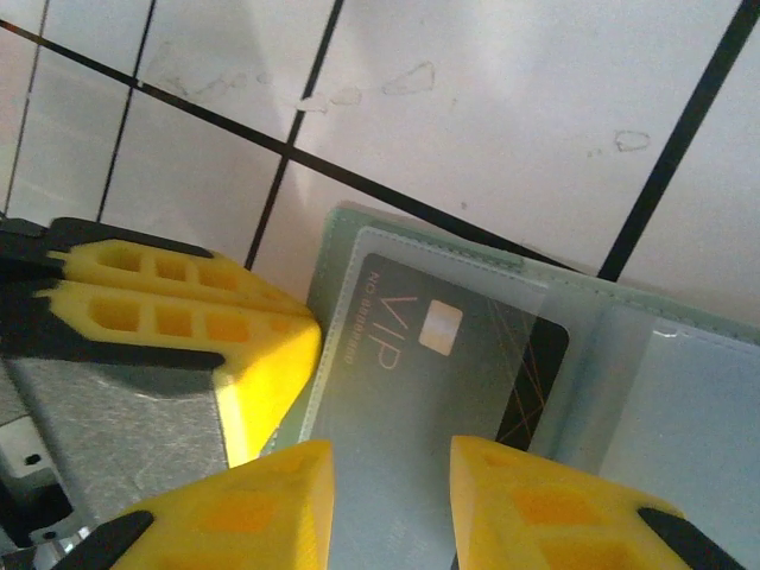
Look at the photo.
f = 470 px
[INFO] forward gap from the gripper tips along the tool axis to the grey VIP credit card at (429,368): 2.1 centimeters
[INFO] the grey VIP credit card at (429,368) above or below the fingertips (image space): above
